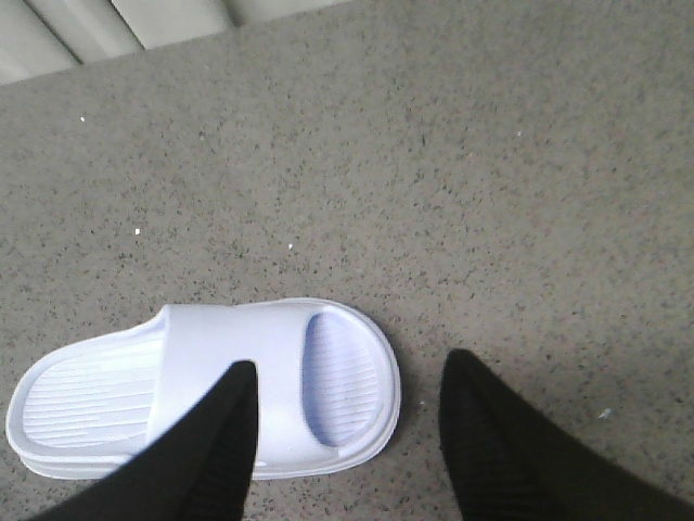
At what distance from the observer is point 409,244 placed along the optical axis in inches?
13.70

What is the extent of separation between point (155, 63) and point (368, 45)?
0.215m

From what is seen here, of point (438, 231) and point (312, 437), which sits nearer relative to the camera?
point (312, 437)

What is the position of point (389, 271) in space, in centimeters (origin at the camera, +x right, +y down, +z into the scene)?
(2.5, 1.4, 34.2)

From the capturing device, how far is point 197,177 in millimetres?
428

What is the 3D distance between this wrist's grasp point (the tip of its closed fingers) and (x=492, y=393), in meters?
0.035

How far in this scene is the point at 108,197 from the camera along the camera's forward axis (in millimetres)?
441

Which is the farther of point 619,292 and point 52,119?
point 52,119

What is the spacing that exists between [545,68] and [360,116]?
14.2cm

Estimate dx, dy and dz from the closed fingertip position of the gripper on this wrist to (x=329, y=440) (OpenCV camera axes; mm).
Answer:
(-12, 65, 155)

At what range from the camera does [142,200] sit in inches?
16.93

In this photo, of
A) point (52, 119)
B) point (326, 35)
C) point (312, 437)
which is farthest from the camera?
point (52, 119)

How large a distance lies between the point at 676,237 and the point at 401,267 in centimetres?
15.9

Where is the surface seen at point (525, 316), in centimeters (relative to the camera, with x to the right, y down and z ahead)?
(10.0, 3.8, 30.6)

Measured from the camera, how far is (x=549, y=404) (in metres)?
0.280

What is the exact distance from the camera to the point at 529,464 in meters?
0.073

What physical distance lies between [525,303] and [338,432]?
0.129 metres

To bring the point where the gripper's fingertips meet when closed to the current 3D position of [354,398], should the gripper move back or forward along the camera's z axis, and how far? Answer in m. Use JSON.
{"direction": "forward", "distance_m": 0.169}

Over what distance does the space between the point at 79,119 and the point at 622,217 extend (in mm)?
469

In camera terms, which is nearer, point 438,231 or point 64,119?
point 438,231

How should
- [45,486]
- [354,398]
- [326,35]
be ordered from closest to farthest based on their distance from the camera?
[354,398]
[45,486]
[326,35]

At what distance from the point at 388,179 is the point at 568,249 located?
13.0cm

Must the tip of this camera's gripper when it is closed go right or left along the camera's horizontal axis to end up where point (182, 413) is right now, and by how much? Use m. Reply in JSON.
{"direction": "left", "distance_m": 0.084}

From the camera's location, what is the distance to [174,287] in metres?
0.378

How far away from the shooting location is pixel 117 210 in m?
0.431

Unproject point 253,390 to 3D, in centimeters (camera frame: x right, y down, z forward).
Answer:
(-1.9, 2.8, 10.6)

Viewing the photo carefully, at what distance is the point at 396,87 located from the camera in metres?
0.425
